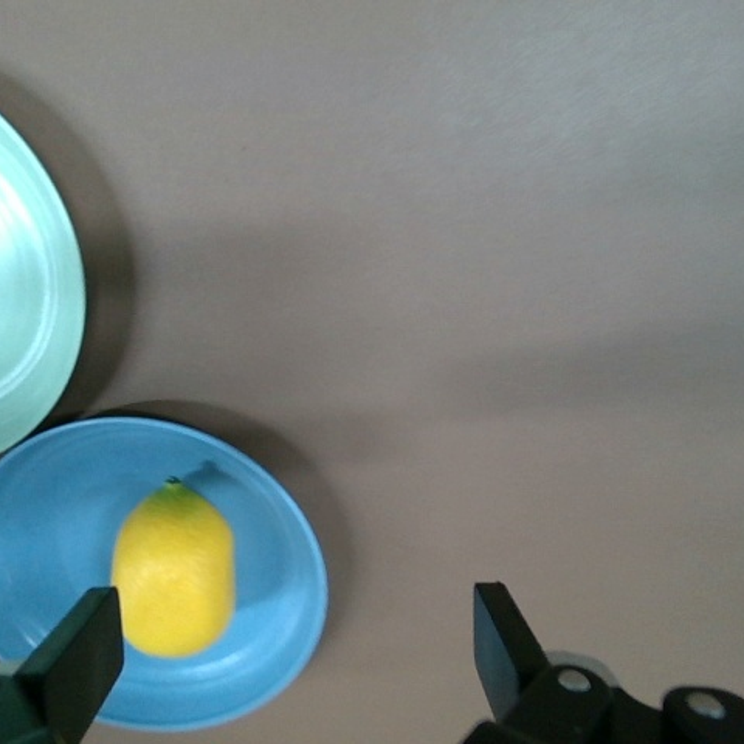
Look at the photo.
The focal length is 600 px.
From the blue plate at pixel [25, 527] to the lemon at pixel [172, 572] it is 10.2 centimetres.
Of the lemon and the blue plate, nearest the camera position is the lemon.
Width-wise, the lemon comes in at 5.8 centimetres.
